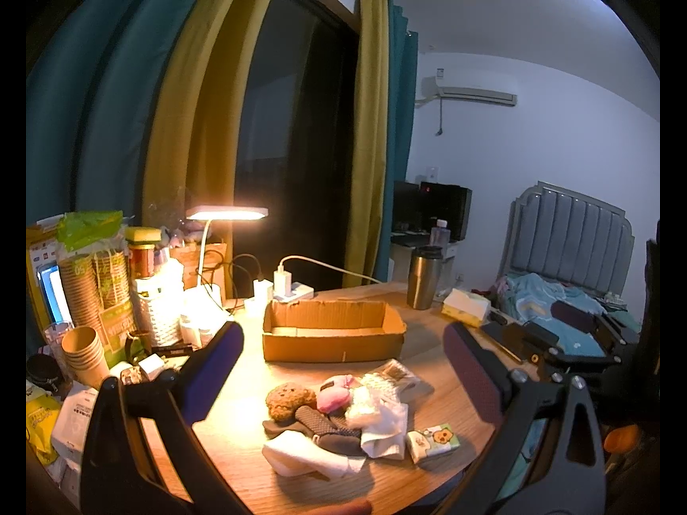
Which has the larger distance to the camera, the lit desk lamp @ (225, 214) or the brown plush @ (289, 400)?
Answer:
I'd go with the lit desk lamp.
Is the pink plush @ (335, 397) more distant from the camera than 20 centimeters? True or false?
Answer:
true
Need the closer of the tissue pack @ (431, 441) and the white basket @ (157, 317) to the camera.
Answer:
the tissue pack
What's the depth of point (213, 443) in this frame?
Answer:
The depth is 21 centimeters.
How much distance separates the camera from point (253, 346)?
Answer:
Approximately 43 centimeters.
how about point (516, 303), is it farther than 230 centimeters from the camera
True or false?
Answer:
false
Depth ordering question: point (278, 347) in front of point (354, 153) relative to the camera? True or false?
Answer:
true
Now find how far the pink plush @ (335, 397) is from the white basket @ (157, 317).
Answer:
They're about 34 centimeters apart.
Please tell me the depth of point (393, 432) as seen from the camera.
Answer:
I'd estimate 25 centimeters.
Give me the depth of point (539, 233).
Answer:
Somewhere near 161 centimeters.
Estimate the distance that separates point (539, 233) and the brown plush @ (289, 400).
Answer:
My estimate is 230 centimeters.
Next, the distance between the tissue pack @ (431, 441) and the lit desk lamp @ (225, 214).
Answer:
~45 centimeters
